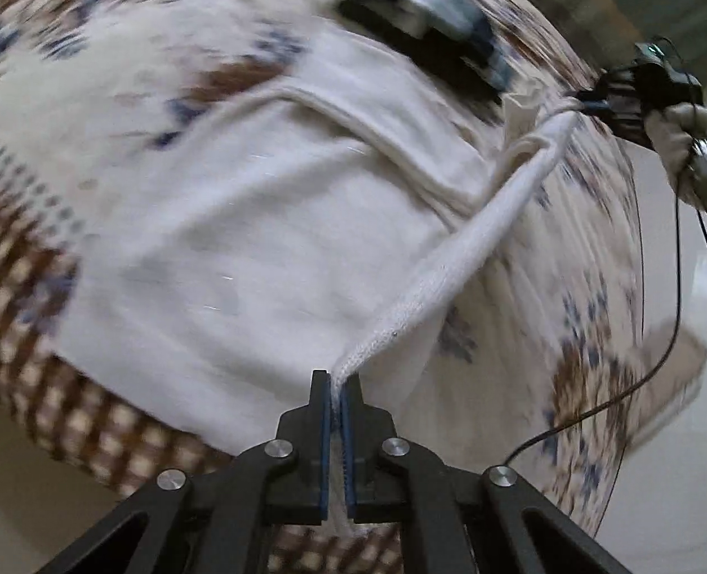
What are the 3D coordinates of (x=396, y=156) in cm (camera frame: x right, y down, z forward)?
(4.6, -13.3, 33.9)

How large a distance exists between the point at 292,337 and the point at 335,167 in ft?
0.513

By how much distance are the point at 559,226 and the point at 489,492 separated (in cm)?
53.7

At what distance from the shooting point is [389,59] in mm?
382

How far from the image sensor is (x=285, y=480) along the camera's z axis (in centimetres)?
7.1

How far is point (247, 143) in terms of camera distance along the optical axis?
26.7 cm

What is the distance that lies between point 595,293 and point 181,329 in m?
0.613

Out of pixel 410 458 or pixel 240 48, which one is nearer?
pixel 410 458

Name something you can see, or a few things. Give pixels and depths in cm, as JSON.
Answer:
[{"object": "cream sweater", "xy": [227, 199], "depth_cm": 24.3}]

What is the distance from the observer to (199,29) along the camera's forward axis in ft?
0.911

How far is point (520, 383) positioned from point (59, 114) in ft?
1.904

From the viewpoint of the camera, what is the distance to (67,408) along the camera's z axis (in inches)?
6.80

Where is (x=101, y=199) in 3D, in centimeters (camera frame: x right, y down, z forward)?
(-19.4, -6.9, 21.2)

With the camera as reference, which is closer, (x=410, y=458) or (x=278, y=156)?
(x=410, y=458)

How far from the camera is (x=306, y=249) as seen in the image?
0.268 meters

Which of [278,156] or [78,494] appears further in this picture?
[278,156]

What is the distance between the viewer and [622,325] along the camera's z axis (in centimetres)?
53.7

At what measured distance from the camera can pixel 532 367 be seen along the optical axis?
40.2cm
